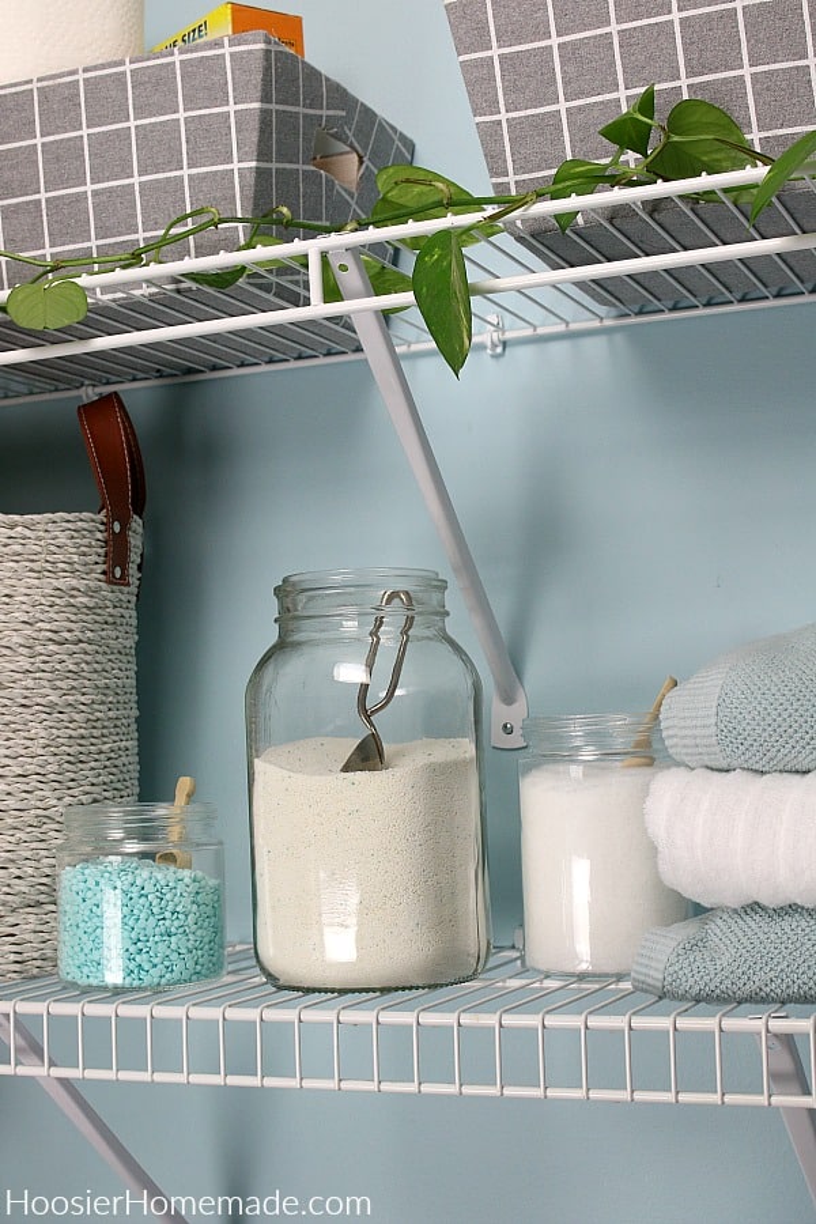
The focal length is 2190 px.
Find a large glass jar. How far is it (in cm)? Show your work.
Position in the image: (361, 809)
Edges: (361, 573), (377, 989)
Apparent size = √((377 − 361)² + (989 − 573)²) = 416 px
Actual size ≈ 24.8 cm
Distance from the camera = focal length × actual size ÷ apparent size = 2190 × 24.8 ÷ 416 = 130.6 cm
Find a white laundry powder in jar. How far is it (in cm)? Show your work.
Position in the image: (367, 865)
Edges: (354, 740), (381, 988)
Apparent size = √((381 − 354)² + (988 − 740)²) = 249 px
Actual size ≈ 14.6 cm
Distance from the camera = focal length × actual size ÷ apparent size = 2190 × 14.6 ÷ 249 = 128.4 cm
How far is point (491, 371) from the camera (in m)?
1.498
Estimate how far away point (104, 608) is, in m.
1.467
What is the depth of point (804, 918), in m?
1.179
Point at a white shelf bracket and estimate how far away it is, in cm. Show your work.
Position in the image: (434, 499)
Edges: (344, 250), (520, 744)
Apparent size = √((520 − 344)² + (744 − 250)²) = 524 px
Actual size ≈ 32.4 cm
Distance from the camera = focal length × actual size ÷ apparent size = 2190 × 32.4 ÷ 524 = 135.4 cm
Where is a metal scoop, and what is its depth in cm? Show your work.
Position in the image: (373, 740)
Edges: (359, 771), (400, 590)
Apparent size = √((400 − 359)² + (771 − 590)²) = 186 px
Actual size ≈ 10.9 cm
Distance from the camera = focal length × actual size ÷ apparent size = 2190 × 10.9 ÷ 186 = 128.3 cm
